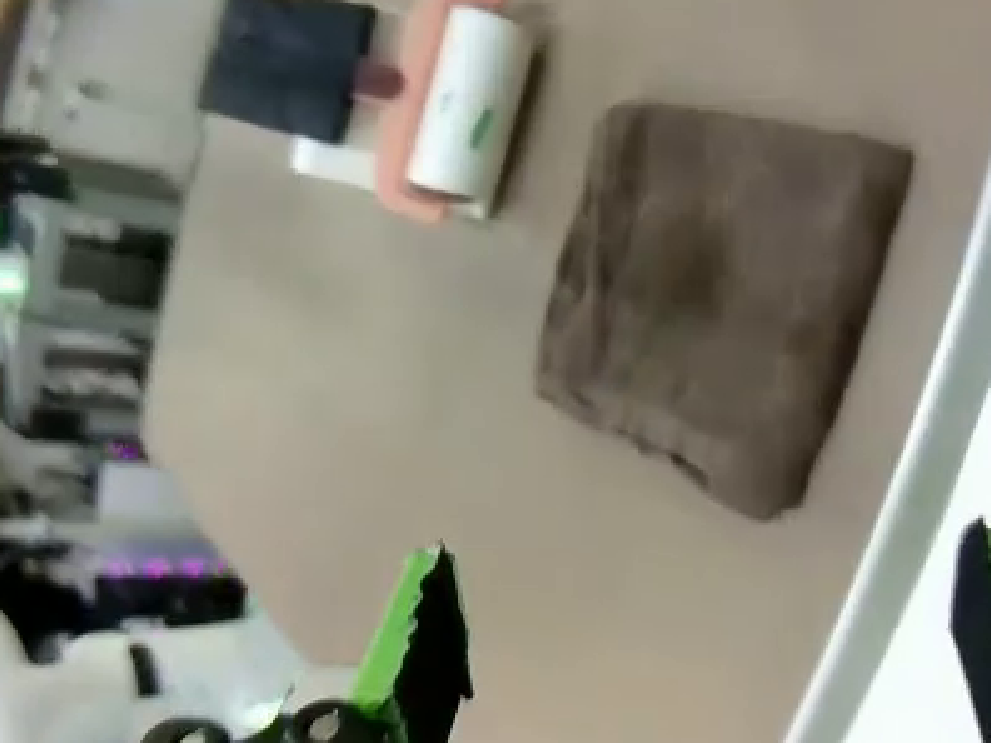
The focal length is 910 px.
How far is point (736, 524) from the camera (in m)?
0.378
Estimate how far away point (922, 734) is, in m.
0.300
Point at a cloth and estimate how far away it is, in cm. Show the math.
Pixel: (724, 248)
Opposite edges: (660, 457), (762, 122)
Size in pixels = sqrt((762 - 660)^2 + (457 - 122)^2) = 350 px
Physical size: about 15.2 cm
Depth = focal length * physical size / size in pixels = 910 * 15.2 / 350 = 39.5 cm
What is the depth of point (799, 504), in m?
0.355
